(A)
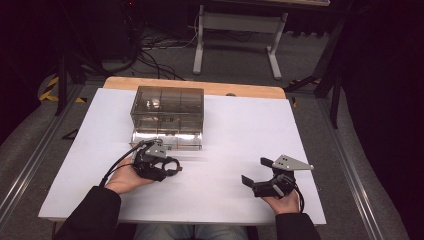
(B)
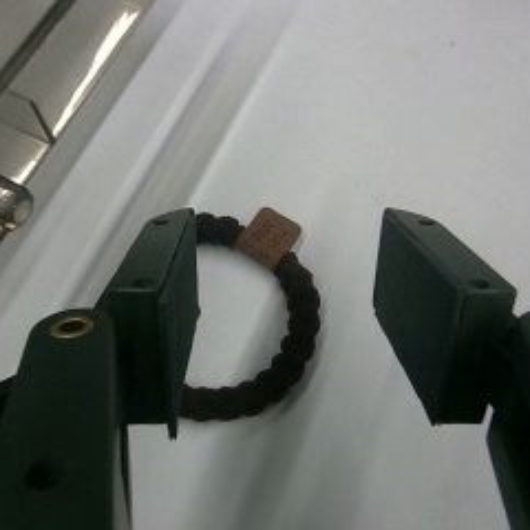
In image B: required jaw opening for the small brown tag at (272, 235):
1.4cm.
